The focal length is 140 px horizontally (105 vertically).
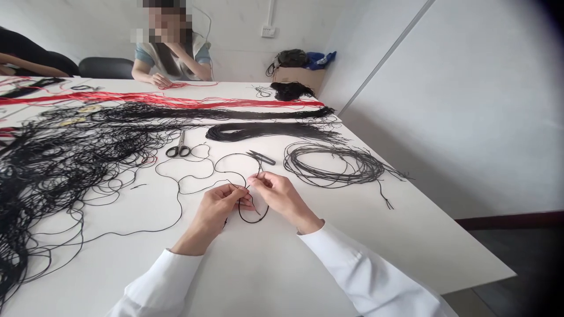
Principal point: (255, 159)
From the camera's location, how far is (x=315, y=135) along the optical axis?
0.509 meters

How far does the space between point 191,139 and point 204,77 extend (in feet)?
2.509

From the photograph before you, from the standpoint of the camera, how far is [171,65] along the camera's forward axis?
85.6 cm

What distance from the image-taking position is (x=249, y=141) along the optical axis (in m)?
0.456

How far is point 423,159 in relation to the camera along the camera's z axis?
0.804 metres

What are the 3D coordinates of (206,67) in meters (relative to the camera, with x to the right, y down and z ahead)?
(-0.296, -0.736, 0.841)

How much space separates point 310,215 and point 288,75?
1.802m

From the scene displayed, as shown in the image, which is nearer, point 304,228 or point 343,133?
point 304,228

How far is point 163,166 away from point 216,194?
0.209 meters

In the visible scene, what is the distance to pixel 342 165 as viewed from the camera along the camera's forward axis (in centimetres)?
40.8

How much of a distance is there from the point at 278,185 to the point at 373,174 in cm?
31.9

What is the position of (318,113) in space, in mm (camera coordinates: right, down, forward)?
(279, -273, 621)

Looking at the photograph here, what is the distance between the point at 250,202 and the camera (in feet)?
0.929

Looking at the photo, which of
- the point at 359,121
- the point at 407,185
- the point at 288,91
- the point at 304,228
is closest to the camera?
the point at 304,228

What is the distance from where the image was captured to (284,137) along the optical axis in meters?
0.484

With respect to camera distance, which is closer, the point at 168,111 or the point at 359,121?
the point at 168,111

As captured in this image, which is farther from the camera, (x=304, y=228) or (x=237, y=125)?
(x=237, y=125)

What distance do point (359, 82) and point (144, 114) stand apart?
1697 millimetres

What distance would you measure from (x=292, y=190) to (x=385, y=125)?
1.119m

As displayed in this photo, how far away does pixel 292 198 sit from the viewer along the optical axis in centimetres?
23.1

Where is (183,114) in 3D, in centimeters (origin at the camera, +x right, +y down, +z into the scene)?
(-28.0, -22.8, 53.8)

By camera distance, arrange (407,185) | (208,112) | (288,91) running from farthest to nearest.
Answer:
(288,91)
(208,112)
(407,185)

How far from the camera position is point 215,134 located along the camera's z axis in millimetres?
459
